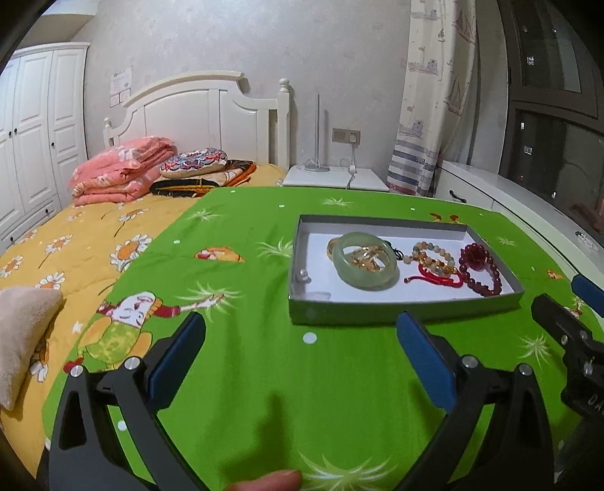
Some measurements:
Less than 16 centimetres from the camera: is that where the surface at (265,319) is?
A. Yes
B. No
B. No

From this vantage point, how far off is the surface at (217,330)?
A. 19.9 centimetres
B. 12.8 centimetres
A. 19.9 centimetres

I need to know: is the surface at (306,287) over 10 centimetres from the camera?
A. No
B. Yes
B. Yes

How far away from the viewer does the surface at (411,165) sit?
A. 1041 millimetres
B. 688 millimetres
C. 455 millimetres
A. 1041 millimetres

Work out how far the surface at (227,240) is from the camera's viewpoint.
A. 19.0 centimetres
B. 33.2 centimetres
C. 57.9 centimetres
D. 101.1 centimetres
B. 33.2 centimetres

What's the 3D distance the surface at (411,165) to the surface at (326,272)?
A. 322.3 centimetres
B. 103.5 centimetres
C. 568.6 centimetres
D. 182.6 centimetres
B. 103.5 centimetres

